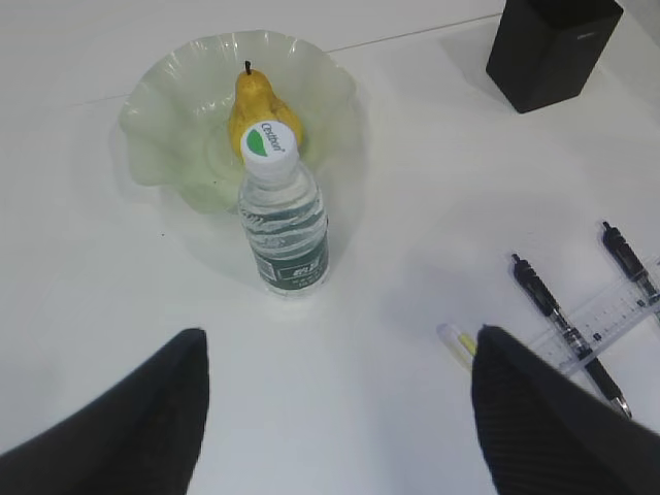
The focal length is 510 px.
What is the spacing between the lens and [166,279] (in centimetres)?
44.0

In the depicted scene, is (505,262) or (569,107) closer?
(505,262)

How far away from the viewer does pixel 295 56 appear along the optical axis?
1.669ft

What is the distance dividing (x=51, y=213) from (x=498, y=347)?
47.7 centimetres

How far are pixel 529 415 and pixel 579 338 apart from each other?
0.347 meters

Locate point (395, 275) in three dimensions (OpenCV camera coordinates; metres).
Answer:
(0.056, 0.039, 0.436)

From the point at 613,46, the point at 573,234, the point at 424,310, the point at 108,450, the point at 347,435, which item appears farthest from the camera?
the point at 613,46

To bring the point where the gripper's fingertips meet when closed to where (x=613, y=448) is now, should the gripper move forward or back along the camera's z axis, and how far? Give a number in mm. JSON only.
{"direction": "back", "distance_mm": 49}

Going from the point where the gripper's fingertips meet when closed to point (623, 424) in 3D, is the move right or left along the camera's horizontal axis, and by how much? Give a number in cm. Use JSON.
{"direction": "right", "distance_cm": 4.3}

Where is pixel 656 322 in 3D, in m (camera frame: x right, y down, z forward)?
(0.259, 0.073, 0.407)

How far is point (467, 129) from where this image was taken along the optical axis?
0.519 metres

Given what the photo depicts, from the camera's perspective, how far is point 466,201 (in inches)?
18.65

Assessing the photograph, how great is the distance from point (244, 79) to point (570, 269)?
0.322 metres

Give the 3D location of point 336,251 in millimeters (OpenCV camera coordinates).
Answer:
(6, 18, 450)

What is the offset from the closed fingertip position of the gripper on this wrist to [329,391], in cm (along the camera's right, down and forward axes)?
(-0.3, 9.1, 26.7)

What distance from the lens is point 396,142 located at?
0.513 meters

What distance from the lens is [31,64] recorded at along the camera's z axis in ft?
1.906

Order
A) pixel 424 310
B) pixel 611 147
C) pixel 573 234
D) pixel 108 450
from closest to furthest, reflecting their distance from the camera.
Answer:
1. pixel 108 450
2. pixel 424 310
3. pixel 573 234
4. pixel 611 147

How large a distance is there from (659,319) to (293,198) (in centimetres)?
31.2

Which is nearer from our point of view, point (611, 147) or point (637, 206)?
point (637, 206)

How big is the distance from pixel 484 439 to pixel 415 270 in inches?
12.92

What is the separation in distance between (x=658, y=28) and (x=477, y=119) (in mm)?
259

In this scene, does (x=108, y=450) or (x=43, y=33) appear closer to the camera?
(x=108, y=450)

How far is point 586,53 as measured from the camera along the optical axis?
0.481 meters

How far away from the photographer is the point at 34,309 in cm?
43.0

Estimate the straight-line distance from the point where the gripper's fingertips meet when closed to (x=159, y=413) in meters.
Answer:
0.044

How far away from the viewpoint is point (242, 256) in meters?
0.450
